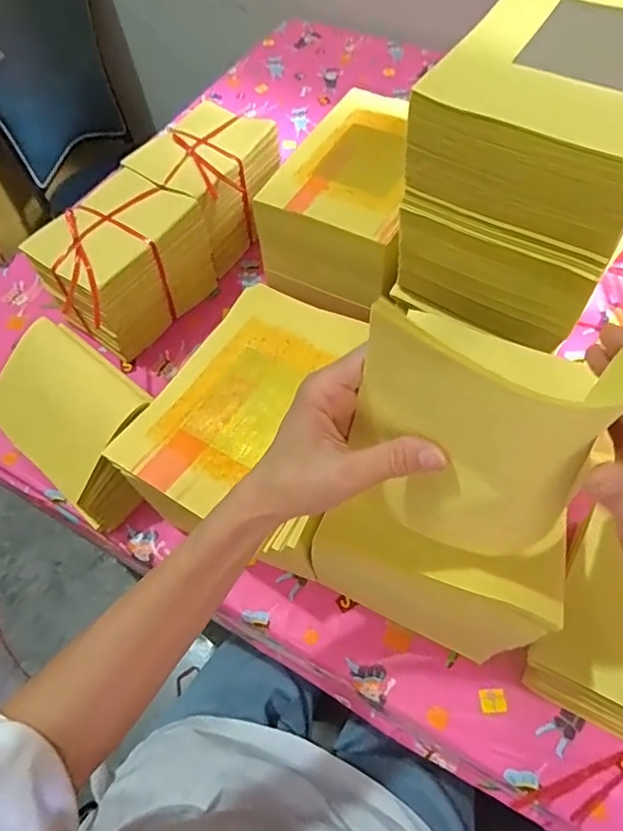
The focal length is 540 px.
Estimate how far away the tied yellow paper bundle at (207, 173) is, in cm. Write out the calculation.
Endpoints: (146, 142), (243, 255)
Physical size ≈ 19.4 cm
Apparent size = √((243 - 146)² + (255 - 142)²) = 149 px
Depth = focal length · physical size / apparent size = 540 · 19.4 / 149 = 70.3 cm
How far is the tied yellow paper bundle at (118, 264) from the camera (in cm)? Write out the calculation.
Endpoints: (62, 310), (199, 205)
Physical size ≈ 20.4 cm
Apparent size = √((199 - 62)² + (310 - 205)²) = 173 px
Depth = focal length · physical size / apparent size = 540 · 20.4 / 173 = 63.7 cm
